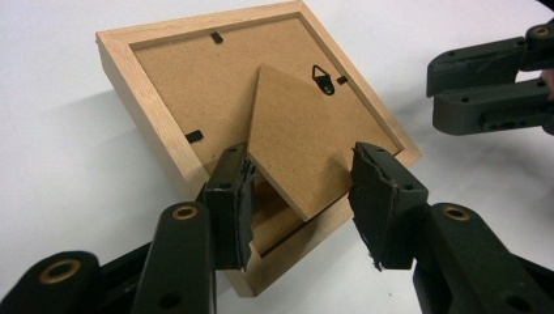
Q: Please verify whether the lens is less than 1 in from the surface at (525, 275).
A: No.
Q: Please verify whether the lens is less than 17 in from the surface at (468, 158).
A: Yes.
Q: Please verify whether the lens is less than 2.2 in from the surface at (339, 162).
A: No.
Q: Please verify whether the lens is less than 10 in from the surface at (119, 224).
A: Yes.
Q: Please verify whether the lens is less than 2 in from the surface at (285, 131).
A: No.
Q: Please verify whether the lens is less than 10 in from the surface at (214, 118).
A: Yes.
